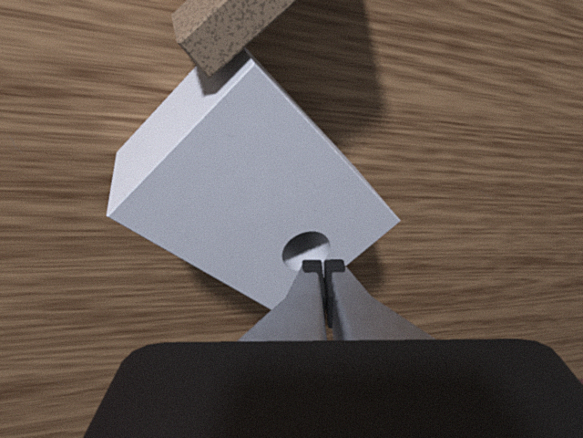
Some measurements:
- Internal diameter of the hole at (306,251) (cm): 2.3
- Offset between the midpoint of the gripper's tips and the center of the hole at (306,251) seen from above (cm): 1.2
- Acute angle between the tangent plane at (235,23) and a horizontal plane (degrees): 0
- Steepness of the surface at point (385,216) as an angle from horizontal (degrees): 0
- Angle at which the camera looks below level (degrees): 51
